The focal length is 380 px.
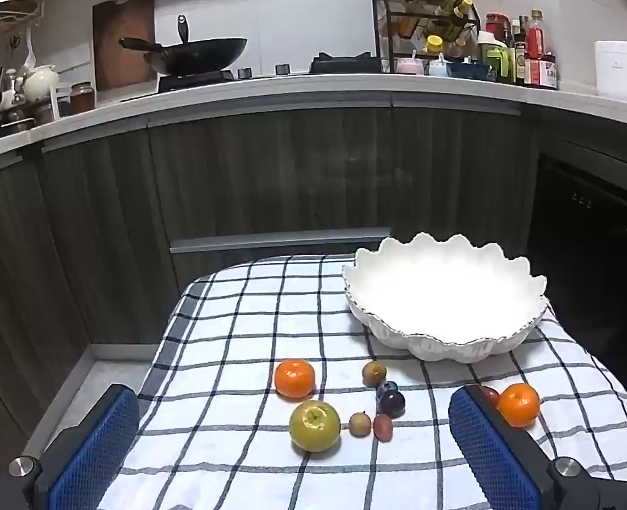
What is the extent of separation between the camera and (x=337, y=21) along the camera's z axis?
1.198 metres

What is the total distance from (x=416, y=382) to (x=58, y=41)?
67.59 inches

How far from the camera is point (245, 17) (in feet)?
3.856

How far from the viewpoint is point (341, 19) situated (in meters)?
1.195

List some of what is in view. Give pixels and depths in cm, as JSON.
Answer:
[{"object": "wok", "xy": [201, 54], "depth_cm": 91.9}, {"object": "spice rack", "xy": [422, 21], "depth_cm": 107.2}, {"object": "green apple", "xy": [315, 426], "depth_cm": 30.1}, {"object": "white scalloped bowl", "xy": [446, 305], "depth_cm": 52.1}, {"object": "kitchen counter", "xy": [274, 94], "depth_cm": 78.2}, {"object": "checked cloth", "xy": [299, 507], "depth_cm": 25.6}]

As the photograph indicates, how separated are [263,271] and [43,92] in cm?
118.7

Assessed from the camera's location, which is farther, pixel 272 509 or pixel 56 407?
pixel 56 407

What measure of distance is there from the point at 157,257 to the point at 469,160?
86.1cm

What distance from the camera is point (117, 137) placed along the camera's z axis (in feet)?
2.683

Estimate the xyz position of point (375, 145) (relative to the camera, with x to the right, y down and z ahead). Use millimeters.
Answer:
(147, -260, 862)

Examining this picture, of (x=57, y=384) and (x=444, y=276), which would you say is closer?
(x=444, y=276)

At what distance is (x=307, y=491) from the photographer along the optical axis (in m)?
0.271

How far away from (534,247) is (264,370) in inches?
32.49

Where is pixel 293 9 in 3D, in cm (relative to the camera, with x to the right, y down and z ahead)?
(-6.0, -90.3, 117.0)

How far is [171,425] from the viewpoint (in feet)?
1.114

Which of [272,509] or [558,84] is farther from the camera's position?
[558,84]

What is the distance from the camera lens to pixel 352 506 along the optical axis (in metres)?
0.255

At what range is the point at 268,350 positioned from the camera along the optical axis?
1.498ft
